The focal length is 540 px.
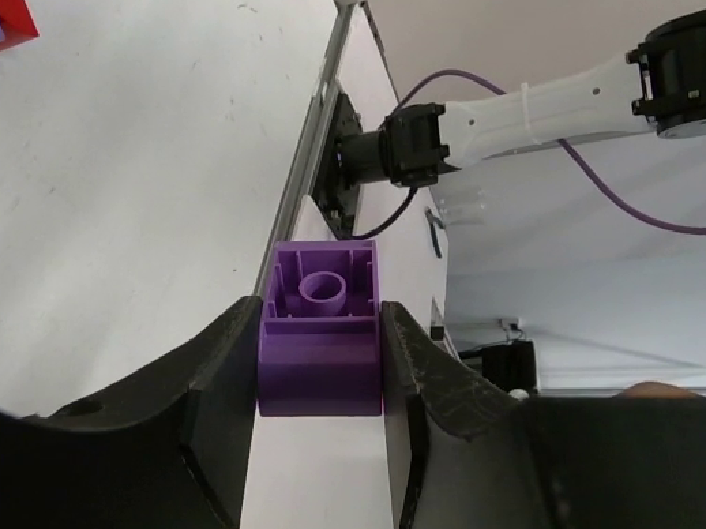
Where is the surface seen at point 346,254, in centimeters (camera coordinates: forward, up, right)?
(15.9, 0.3, -0.2)

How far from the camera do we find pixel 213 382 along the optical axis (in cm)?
9.3

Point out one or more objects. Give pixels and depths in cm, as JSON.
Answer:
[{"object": "purple lego", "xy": [319, 353], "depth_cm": 13.0}]

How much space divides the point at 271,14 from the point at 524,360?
1879mm

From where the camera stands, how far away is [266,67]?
1.732 feet

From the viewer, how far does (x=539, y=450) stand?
0.121ft

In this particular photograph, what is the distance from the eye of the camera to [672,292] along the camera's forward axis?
212.4cm

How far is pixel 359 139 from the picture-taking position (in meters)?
0.640

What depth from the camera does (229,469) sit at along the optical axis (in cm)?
10.7

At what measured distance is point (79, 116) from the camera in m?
0.310

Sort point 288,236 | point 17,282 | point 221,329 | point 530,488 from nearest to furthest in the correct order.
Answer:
1. point 530,488
2. point 221,329
3. point 17,282
4. point 288,236

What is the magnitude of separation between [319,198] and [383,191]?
0.815 ft

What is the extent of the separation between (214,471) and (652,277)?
2287 mm

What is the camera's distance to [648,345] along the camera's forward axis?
2.502 meters

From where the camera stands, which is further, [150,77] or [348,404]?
[150,77]

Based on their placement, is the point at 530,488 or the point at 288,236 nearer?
the point at 530,488

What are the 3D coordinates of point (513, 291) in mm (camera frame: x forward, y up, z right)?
(2410, -118, 715)

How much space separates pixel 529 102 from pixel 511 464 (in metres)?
0.535
